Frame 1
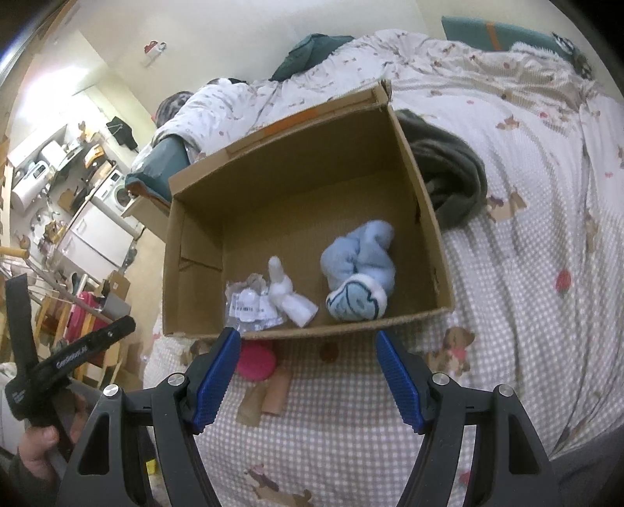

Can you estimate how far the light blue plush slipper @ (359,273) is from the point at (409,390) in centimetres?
14.2cm
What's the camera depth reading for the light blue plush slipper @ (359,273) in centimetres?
20.9cm
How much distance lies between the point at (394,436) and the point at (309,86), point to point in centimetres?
121.8cm
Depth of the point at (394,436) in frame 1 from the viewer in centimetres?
14.9cm
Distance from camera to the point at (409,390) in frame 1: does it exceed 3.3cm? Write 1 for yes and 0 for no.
1
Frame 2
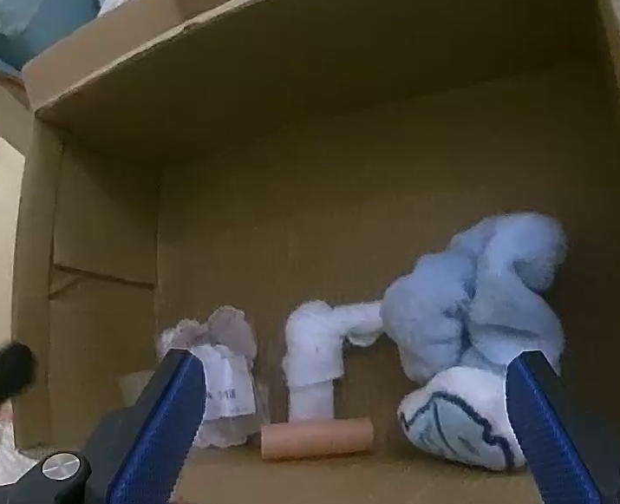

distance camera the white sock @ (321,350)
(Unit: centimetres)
23.7cm
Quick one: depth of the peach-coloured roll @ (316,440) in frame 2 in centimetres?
22.4cm
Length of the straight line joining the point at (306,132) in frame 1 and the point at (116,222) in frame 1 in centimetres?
296.9cm
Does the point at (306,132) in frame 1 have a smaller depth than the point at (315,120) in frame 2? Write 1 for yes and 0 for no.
1
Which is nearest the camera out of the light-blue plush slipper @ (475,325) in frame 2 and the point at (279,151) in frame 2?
The light-blue plush slipper @ (475,325) in frame 2
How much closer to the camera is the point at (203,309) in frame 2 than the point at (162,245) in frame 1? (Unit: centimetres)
152.4cm
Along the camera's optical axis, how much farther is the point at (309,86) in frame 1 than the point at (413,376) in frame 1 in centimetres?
79.2cm
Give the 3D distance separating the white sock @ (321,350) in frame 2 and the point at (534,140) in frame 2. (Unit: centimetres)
13.7cm
